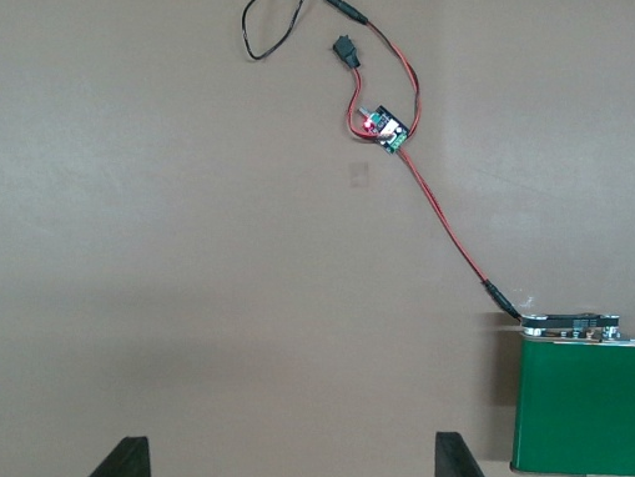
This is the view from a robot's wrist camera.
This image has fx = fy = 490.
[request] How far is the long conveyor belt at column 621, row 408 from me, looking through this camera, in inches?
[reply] 20.3 inches.
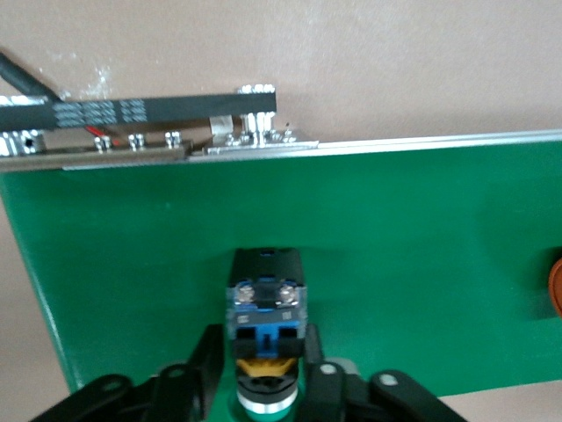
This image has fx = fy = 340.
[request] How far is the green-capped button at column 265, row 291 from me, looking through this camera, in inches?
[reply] 5.2 inches.
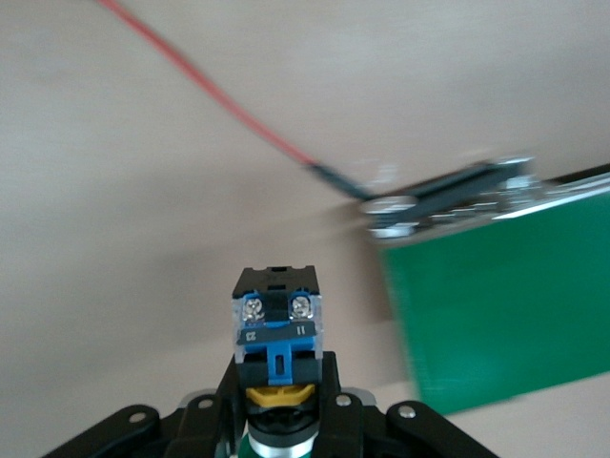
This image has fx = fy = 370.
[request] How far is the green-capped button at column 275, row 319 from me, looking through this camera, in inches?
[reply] 5.0 inches.
